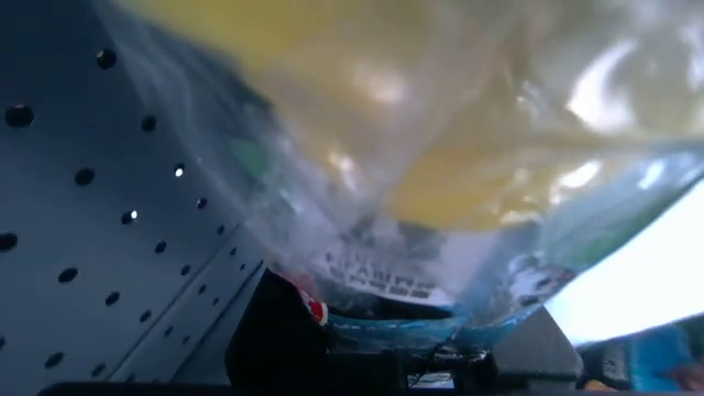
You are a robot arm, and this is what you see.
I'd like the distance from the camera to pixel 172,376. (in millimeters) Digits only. 197
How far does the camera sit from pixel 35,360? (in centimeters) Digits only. 11.6
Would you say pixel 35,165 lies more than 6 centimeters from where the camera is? Yes.
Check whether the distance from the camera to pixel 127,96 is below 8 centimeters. No.
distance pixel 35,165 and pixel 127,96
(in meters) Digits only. 0.029
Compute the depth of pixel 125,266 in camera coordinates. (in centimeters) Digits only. 13.2
